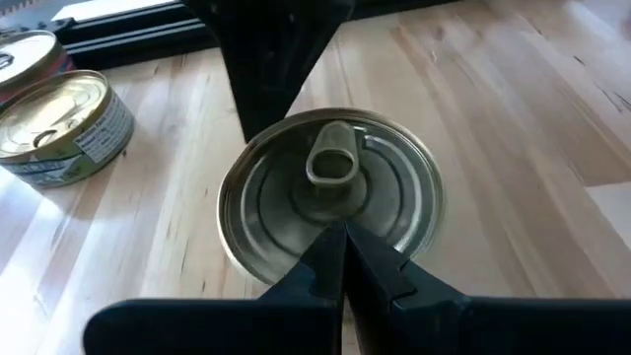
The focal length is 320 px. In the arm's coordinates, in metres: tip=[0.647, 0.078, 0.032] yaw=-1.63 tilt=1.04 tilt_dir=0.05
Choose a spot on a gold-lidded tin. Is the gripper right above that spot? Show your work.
Gold-lidded tin: at (66, 118)
Where the gripper would land: (357, 276)
Offset right in the image ≈ -0.168 m
Offset up in the image ≈ 0.099 m
Image right, in the arm's axes = (cos(yaw), sin(yaw)) = (cos(-1.63), sin(-1.63)) = (-0.059, -0.998)
Image up, in the arm's axes = (-sin(yaw), cos(yaw)) = (0.998, -0.059)
Move = offset right × image right + offset up × image up = -0.168 × (-0.059, -0.998) + 0.099 × (0.998, -0.059) = (0.109, 0.162) m
New position = tip + move = (0.647, 0.078) + (0.109, 0.162) = (0.756, 0.240) m
Length of the move = √(0.109² + 0.162²) = 0.195 m
Lined up (within 0.02 m)? 0.195 ≥ 0.02, so no
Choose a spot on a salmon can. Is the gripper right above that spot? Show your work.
Salmon can: at (35, 59)
Where the gripper would land: (357, 276)
Offset right in the image ≈ -0.214 m
Offset up in the image ≈ 0.157 m
Image right, in the arm's axes = (cos(yaw), sin(yaw)) = (cos(-1.63), sin(-1.63)) = (-0.059, -0.998)
Image up, in the arm's axes = (-sin(yaw), cos(yaw)) = (0.998, -0.059)
Move = offset right × image right + offset up × image up = -0.214 × (-0.059, -0.998) + 0.157 × (0.998, -0.059) = (0.169, 0.204) m
New position = tip + move = (0.647, 0.078) + (0.169, 0.204) = (0.816, 0.282) m
Length of the move = √(0.169² + 0.204²) = 0.265 m
Lined up (within 0.02 m)? 0.265 ≥ 0.02, so no
